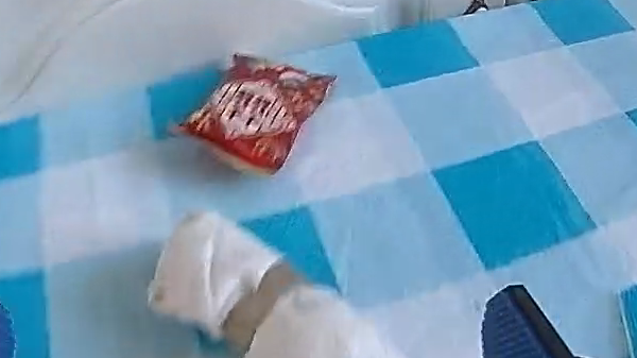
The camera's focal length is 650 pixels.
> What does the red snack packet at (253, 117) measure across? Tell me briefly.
It measures about 4 cm.
